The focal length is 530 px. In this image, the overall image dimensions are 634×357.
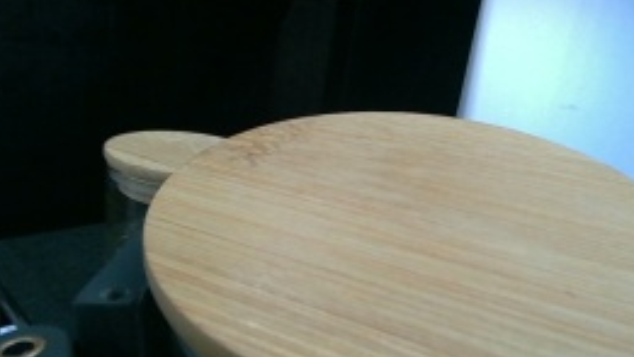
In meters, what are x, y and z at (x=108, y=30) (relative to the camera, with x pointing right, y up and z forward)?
(-0.448, 0.318, 1.171)

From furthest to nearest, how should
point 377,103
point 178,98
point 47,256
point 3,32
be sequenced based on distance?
point 377,103, point 178,98, point 3,32, point 47,256

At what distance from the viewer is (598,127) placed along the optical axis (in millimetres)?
1551

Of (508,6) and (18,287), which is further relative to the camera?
(508,6)

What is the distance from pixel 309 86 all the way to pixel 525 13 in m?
0.71

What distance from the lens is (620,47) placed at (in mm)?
1486

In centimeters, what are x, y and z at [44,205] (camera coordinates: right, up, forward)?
(-60.7, -6.1, 120.5)

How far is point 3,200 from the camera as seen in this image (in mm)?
1144

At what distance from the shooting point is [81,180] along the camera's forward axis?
124.4cm

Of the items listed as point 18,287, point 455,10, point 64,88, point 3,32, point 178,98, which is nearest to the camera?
point 18,287

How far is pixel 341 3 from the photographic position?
1.51 metres

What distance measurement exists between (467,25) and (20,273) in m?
1.44

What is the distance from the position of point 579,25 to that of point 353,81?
69.0 centimetres

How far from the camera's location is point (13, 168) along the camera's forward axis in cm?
113.7

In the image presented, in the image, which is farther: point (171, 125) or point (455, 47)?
point (455, 47)

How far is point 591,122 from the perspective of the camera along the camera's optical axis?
1563 mm

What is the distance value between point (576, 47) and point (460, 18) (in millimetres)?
379

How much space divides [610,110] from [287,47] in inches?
38.02

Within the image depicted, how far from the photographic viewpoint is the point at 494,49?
5.575 ft

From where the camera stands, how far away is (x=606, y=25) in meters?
1.50

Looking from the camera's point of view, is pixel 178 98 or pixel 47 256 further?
pixel 178 98

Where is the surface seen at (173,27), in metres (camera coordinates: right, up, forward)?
(-0.335, 0.353, 1.276)

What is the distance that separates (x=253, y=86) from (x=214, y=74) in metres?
0.14
